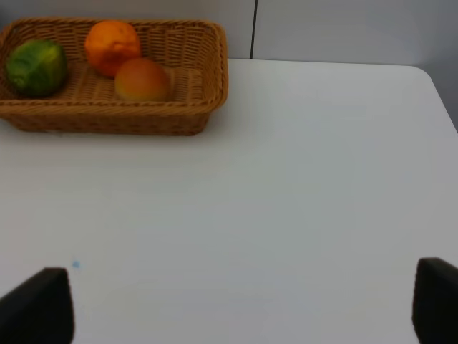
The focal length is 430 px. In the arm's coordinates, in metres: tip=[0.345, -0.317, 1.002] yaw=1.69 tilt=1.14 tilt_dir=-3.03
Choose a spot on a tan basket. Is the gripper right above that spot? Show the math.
Tan basket: at (108, 118)
Where the gripper would land: below the picture
Gap right in the picture ~ -0.123 m
Gap up in the picture ~ 0.324 m
Picture right, in the arm's axes = (cos(yaw), sin(yaw)) = (cos(1.69), sin(1.69)) = (-0.119, 0.993)
Picture up, in the arm's axes = (-sin(yaw), cos(yaw)) = (-0.993, -0.119)
Move = gap right * picture right + gap up * picture up = -0.123 * (-0.119, 0.993) + 0.324 * (-0.993, -0.119) = (-0.307, -0.161) m
Target = tip + move = (0.345, -0.317) + (-0.307, -0.161) = (0.038, -0.478) m
Length of the move = sqrt((-0.307)**2 + (-0.161)**2) = 0.347 m
Lined up (within 0.02 m)? 0.347 >= 0.02, so no
